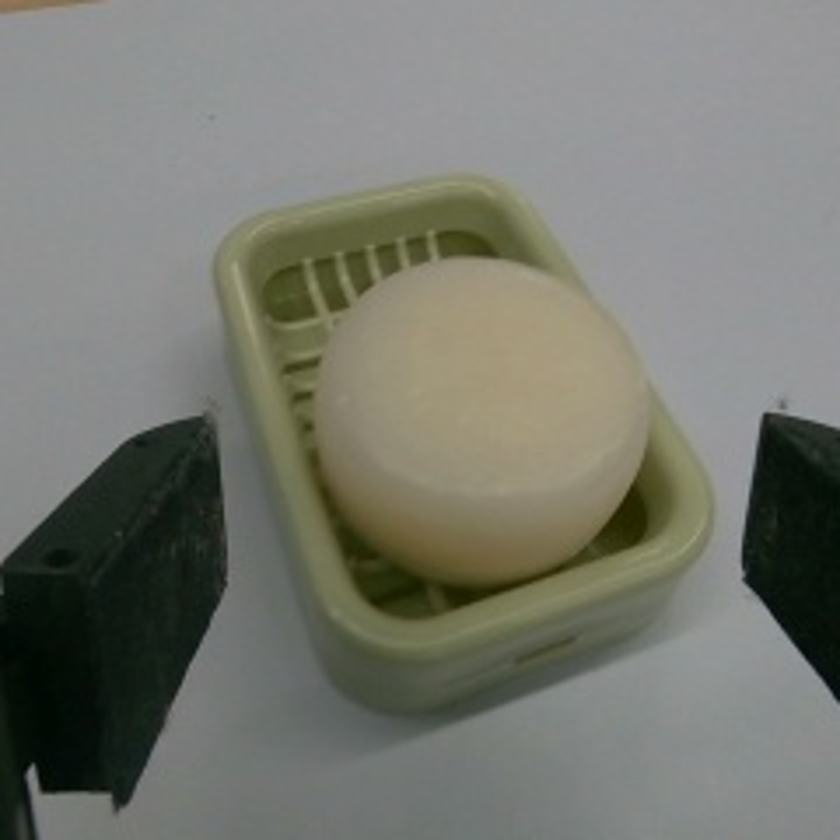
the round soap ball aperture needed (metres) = 0.06
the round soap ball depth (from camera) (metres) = 0.14
